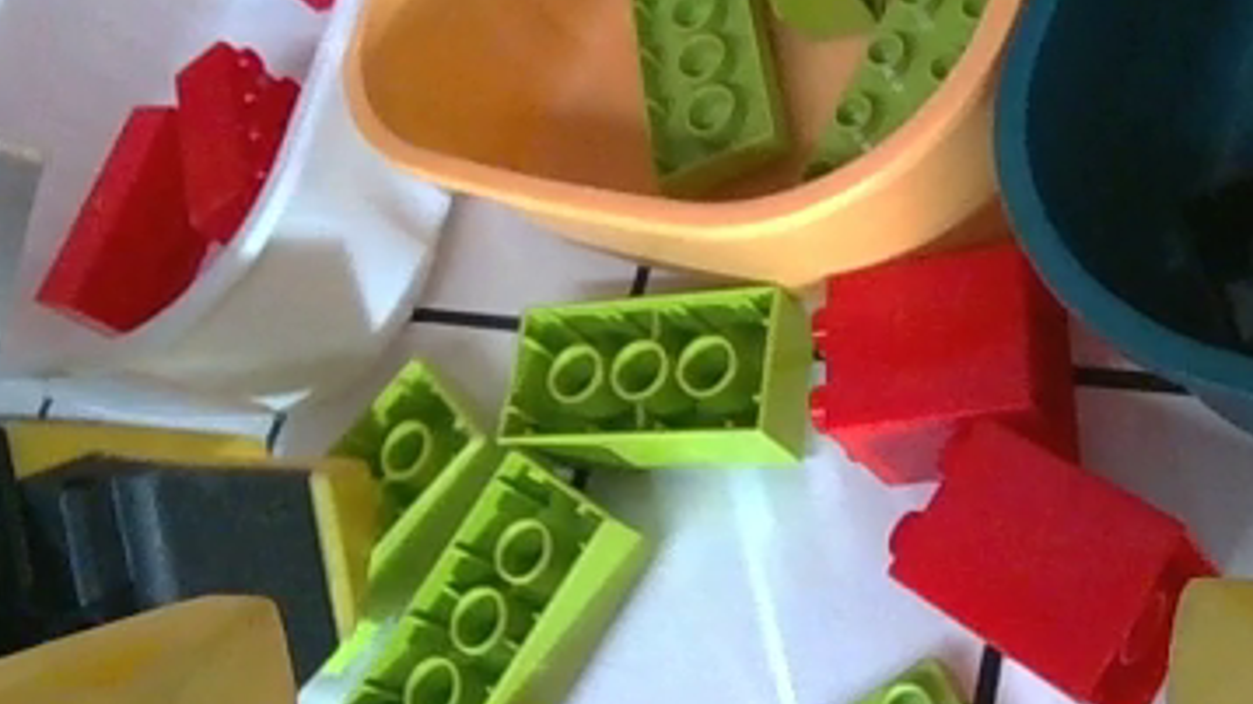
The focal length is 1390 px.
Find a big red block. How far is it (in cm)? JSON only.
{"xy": [1062, 569], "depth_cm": 21.7}
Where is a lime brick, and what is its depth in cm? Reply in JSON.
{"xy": [698, 15], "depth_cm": 34.4}
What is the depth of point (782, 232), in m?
0.248
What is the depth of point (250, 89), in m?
0.390
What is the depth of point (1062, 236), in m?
0.208
